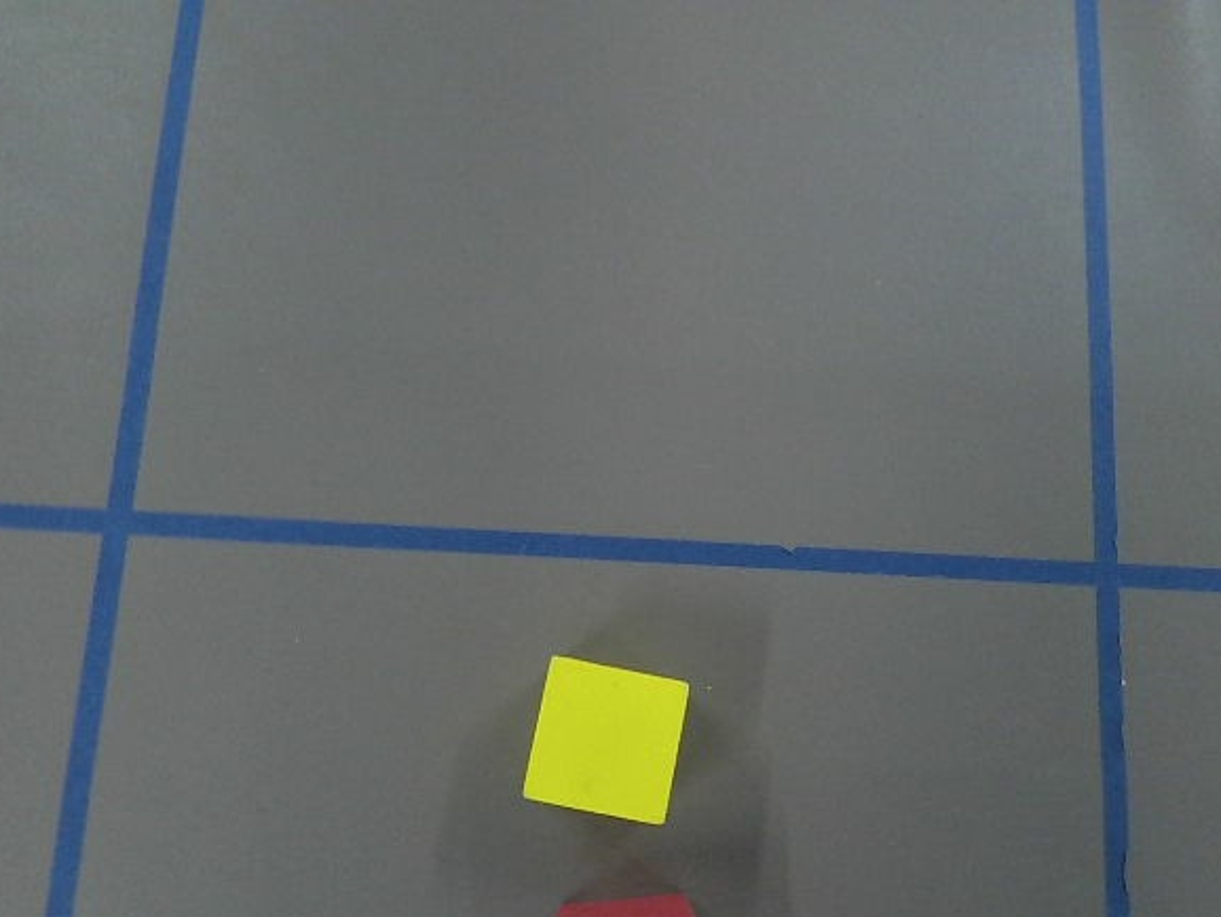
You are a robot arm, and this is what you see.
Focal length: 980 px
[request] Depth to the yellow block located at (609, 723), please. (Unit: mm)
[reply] Estimated at 351 mm.
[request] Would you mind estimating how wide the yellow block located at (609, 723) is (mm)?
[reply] 51 mm wide.
